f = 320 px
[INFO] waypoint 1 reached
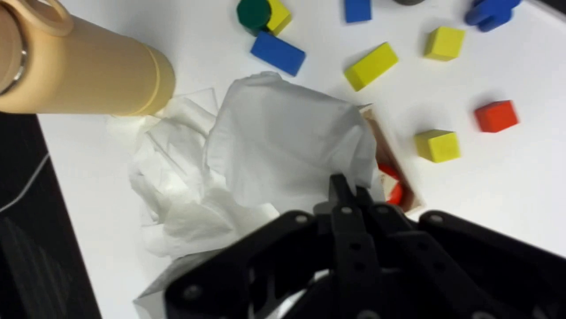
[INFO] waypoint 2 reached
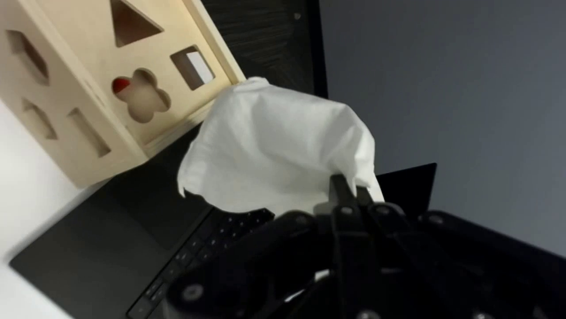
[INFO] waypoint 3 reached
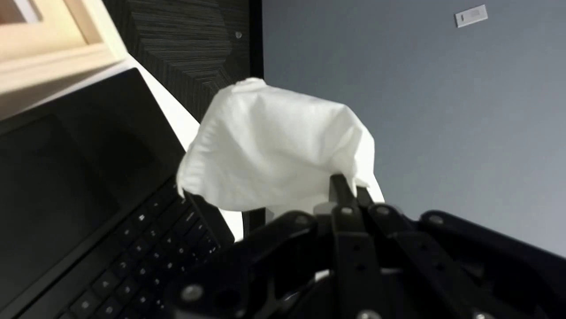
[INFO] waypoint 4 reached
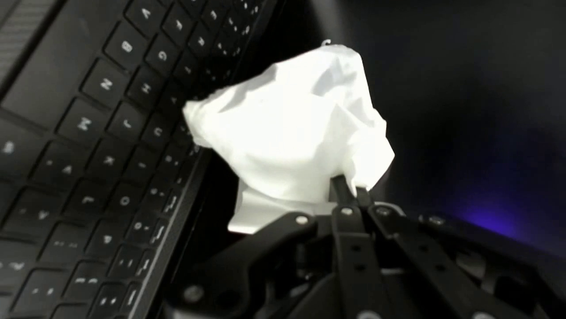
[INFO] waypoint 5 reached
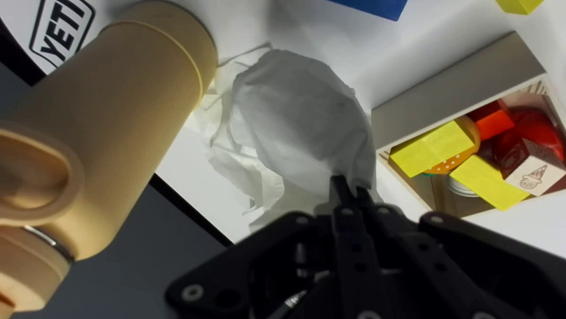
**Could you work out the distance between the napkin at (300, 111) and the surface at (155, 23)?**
0.167 m

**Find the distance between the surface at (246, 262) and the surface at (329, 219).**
0.045 m

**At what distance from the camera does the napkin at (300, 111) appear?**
0.165 m

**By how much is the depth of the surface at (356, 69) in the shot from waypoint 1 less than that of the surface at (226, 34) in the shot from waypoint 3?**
1.225 m

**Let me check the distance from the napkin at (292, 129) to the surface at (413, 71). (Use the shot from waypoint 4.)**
0.130 m

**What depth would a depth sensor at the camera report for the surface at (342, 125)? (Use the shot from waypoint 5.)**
0.164 m

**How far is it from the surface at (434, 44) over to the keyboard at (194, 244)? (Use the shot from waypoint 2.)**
1.529 m

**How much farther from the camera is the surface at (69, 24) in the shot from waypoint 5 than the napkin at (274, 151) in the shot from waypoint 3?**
0.141 m

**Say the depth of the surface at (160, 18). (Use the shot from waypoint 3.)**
1.246 m

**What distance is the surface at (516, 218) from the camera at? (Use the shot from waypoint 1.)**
0.412 m

